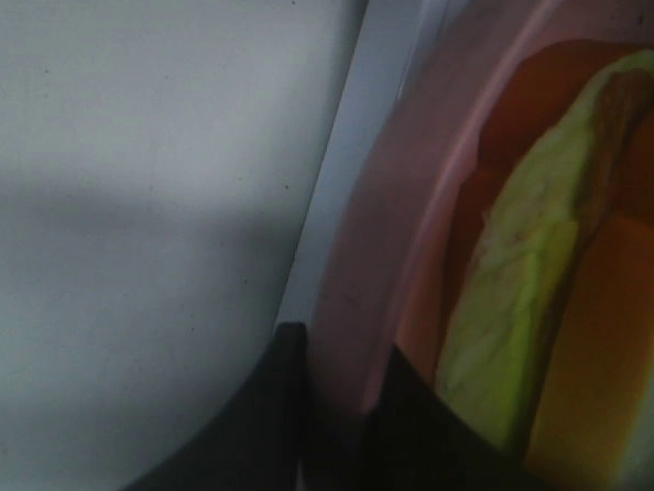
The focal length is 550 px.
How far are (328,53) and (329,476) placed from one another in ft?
0.47

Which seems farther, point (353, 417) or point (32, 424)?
point (32, 424)

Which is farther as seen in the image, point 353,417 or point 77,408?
point 77,408

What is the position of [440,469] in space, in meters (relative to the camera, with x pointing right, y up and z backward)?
(0.014, -0.027, -0.068)

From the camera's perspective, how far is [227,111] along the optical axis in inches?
6.92

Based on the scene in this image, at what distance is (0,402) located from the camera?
16.6 cm

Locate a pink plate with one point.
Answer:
(398,250)

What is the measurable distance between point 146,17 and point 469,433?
0.14 metres

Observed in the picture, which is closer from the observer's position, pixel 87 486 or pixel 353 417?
pixel 353 417

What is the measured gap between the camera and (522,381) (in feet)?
0.37

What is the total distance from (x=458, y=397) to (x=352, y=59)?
11.5 centimetres

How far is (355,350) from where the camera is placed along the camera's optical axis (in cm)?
8.5

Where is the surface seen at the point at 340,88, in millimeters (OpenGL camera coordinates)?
(5, 56, -193)

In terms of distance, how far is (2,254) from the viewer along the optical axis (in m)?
0.15

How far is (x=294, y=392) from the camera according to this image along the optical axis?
0.09 metres

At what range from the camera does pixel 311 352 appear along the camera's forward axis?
9.4cm

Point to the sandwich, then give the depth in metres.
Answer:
(546, 307), 0.111 metres

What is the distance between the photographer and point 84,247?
6.51 inches

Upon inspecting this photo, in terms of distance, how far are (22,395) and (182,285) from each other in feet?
0.18
